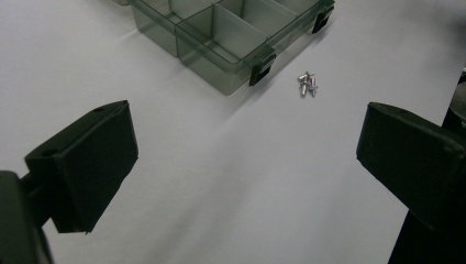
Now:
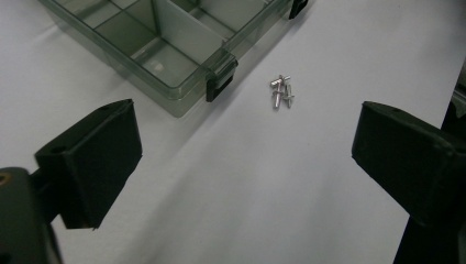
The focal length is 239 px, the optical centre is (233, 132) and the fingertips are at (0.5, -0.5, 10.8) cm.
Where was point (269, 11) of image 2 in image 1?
[300, 22]
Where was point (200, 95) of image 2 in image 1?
[244, 81]
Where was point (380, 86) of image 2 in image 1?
[389, 87]
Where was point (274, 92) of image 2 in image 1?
[301, 84]
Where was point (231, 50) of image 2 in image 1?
[272, 45]
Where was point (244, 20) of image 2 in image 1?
[280, 27]
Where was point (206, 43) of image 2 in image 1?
[250, 42]
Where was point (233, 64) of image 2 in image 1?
[273, 56]
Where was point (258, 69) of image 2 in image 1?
[288, 68]
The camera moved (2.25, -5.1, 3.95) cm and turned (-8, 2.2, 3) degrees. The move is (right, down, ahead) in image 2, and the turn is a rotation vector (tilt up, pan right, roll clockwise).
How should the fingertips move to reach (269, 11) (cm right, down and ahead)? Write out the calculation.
In image 1: (300, 22)
Lens distortion: small
Corrected for the turn = (300, 22) rotated by (8, -2.2, -3) degrees = (288, -24)
Shift in y = -24 - 11 = -35 px
Pixels from centre = -24 - 132 = -156 px
Depth = (focal length * move down - pixels from centre * move ahead) / shift = (239 * (-5.1) - (-156) * 3.95) / (-35) = (-1218.9 - (-616.2)) / (-35) = -602.7 / (-35) = 17.2 cm
Right of the camera = (x - centre x) * depth / focal length = (269 - 233) * 17.2 / 239 = 2.6 cm
Down from the camera = (y - centre y) * depth / focal length = (11 - 132) * 17.2 / 239 = -8.7 cm
Offset = (right, down, depth) - fingertips = (2.6, -8.7, 17.2) - (0.5, -0.5, 10.8) = (2.1, -8.2, 6.4) cm
Would closing now pinch that exact spot? no
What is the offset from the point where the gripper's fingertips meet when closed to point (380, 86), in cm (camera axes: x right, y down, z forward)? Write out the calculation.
In image 1: (389, 87)
Lens distortion: small
Corrected for the turn = (389, 87) rotated by (8, -2.2, -3) degrees = (379, 45)
Shift in y = 45 - 86 = -41 px
Pixels from centre = 45 - 132 = -87 px
Depth = (focal length * move down - pixels from centre * move ahead) / shift = (239 * (-5.1) - (-87) * 3.95) / (-41) = (-1218.9 - (-343.65)) / (-41) = -875.25 / (-41) = 21.3 cm
Right of the camera = (x - centre x) * depth / focal length = (380 - 233) * 21.3 / 239 = 13.1 cm
Down from the camera = (y - centre y) * depth / focal length = (86 - 132) * 21.3 / 239 = -4.1 cm
Offset = (right, down, depth) - fingertips = (13.1, -4.1, 21.3) - (0.5, -0.5, 10.8) = (12.6, -3.6, 10.5) cm
Would closing now pinch that exact spot? no
